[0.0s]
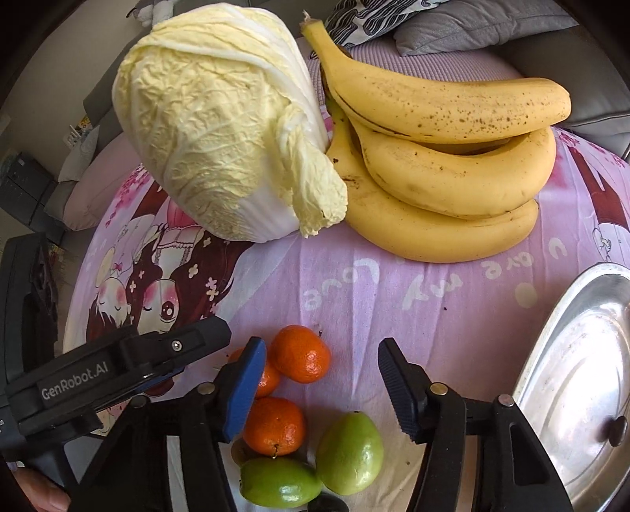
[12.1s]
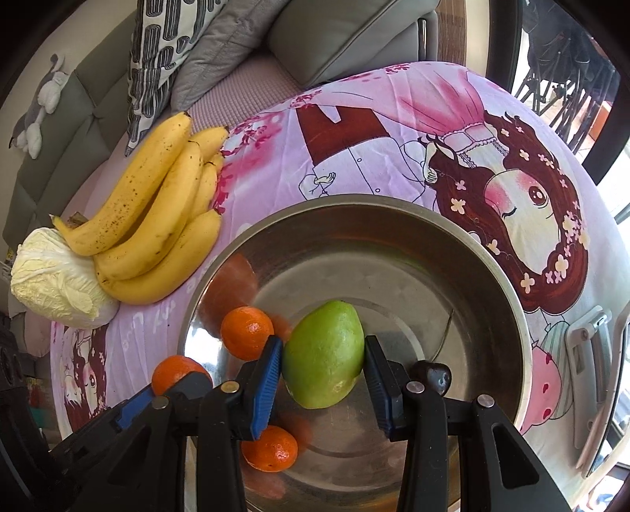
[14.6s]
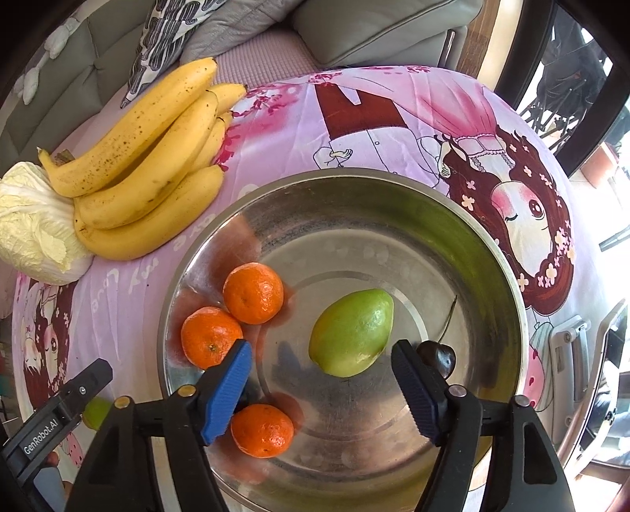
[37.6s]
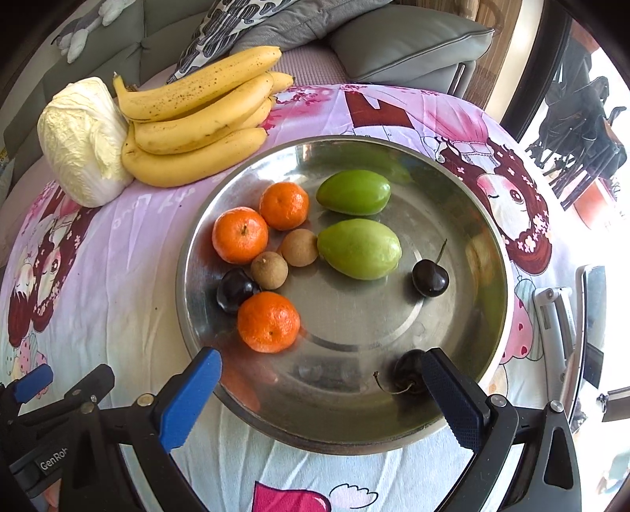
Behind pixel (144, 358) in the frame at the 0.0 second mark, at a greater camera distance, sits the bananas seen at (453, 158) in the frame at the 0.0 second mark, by 3.7 centimeters.
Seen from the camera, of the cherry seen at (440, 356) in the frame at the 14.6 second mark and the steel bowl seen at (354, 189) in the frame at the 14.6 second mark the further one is the steel bowl.
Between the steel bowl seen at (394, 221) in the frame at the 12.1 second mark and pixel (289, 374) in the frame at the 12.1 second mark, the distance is 10.6 centimeters.
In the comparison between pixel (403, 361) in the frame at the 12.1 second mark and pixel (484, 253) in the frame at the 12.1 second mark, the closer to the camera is pixel (484, 253) in the frame at the 12.1 second mark.
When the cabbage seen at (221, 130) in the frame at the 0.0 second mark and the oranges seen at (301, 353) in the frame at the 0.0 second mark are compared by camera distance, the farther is the oranges.
